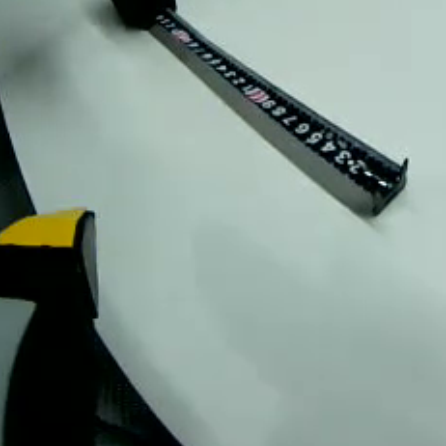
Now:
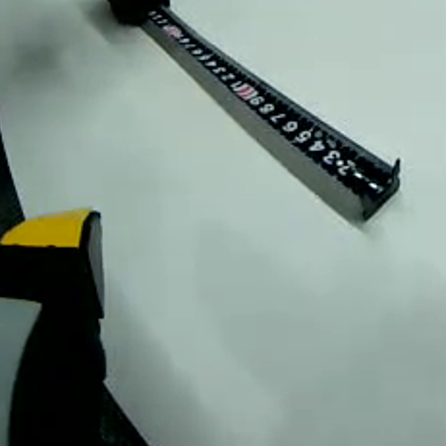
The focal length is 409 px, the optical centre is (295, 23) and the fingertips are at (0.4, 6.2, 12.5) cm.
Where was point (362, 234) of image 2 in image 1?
[370, 229]
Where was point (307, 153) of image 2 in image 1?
[319, 153]
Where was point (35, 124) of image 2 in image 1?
[42, 124]
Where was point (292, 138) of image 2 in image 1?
[304, 139]
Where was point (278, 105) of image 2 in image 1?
[290, 108]
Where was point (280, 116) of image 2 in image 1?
[292, 119]
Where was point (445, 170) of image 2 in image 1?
out of view
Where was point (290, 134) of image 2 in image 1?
[302, 135]
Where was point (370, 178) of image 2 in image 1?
[379, 176]
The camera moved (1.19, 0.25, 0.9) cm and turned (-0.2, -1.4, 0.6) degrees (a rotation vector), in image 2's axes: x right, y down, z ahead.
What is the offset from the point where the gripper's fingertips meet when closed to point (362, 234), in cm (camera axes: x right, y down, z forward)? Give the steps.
Match in image 1: (370, 229)
Lens distortion: too large to triangulate
Depth ≈ 16.5 cm
Right of the camera ≈ 3.0 cm
Down from the camera ≈ 9.5 cm
Offset = (right, down, depth) − fingertips = (3.0, 9.5, 16.5) − (0.4, 6.2, 12.5) = (2.6, 3.3, 4.0) cm
If I closed now, would that point be between the fingertips? no
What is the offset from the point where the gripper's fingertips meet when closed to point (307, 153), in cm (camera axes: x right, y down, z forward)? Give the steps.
Match in image 1: (319, 153)
Lens distortion: small
With the camera's turn undone = (319, 153) rotated by (0.2, 1.4, -0.6) degrees = (330, 151)
Disparity in x = 330 − 307 = 23 px
Pixels from centre = 330 − 295 = 35 px
Depth = (focal length × move right − pixels from centre × move ahead) ÷ disparity = (409 × 1.19 − 35 × 0.9) ÷ 23 = (486.71 − 31.5) ÷ 23 = 455.21 ÷ 23 = 19.8 cm
Right of the camera ≈ 0.6 cm
Down from the camera ≈ 6.5 cm
Offset = (right, down, depth) − fingertips = (0.6, 6.5, 19.8) − (0.4, 6.2, 12.5) = (0.2, 0.3, 7.3) cm
If I closed now, would that point be between the fingertips? no
